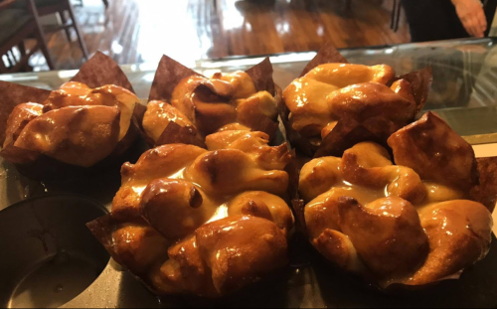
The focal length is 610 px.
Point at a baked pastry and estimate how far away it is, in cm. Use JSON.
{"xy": [202, 216], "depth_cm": 32.6}
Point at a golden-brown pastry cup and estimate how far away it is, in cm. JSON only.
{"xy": [182, 73], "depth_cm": 44.4}
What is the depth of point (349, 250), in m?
0.311
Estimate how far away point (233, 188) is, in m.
0.338
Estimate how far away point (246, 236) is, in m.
0.304
